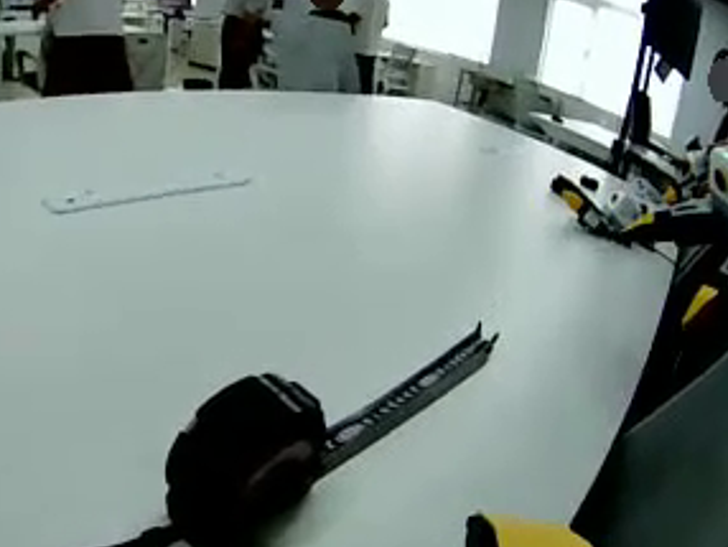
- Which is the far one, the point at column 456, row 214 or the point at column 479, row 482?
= point at column 456, row 214
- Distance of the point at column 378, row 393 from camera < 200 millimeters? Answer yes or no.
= no
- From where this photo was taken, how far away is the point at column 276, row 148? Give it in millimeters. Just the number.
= 901
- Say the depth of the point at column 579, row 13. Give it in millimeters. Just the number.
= 4943
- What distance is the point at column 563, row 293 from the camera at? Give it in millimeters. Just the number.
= 660
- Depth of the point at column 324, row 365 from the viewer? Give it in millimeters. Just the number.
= 421
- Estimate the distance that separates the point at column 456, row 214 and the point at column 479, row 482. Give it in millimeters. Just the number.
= 514
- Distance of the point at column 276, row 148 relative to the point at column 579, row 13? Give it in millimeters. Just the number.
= 5371
